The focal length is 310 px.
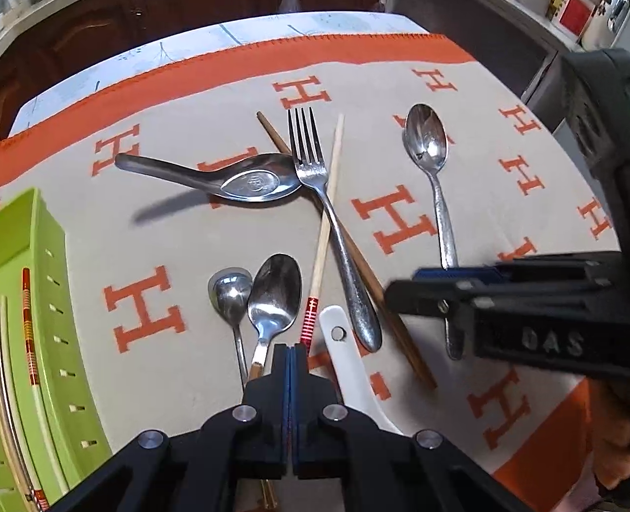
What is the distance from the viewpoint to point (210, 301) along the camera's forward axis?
16.7 cm

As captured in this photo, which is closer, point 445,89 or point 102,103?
point 102,103

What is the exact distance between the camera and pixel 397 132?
243mm

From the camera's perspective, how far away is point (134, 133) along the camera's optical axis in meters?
0.218

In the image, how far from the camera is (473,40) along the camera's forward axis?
1.866 feet

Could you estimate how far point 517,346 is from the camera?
0.074m

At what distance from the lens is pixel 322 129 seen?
23.3 cm

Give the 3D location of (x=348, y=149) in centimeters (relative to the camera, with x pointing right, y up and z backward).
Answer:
(2.6, 8.3, -22.7)

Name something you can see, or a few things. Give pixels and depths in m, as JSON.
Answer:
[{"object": "wooden-handled spoon", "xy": [274, 294], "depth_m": 0.163}, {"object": "green slotted tray", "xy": [37, 235], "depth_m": 0.128}, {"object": "fork", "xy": [324, 195], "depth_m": 0.198}, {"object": "white ceramic spoon", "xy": [349, 354], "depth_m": 0.137}, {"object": "small spoon", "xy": [232, 294], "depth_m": 0.167}, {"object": "pale chopstick", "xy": [324, 233], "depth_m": 0.192}]

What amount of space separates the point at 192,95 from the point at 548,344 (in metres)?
0.309

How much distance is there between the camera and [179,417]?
137 millimetres

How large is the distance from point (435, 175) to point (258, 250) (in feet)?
0.491

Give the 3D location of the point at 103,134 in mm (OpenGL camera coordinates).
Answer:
(-192, 116, -216)

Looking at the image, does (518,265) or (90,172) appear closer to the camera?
(518,265)

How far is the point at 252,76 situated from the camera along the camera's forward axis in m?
0.261

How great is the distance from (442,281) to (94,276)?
207 mm

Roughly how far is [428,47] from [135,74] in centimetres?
39.1

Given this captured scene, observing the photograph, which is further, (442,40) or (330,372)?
(442,40)
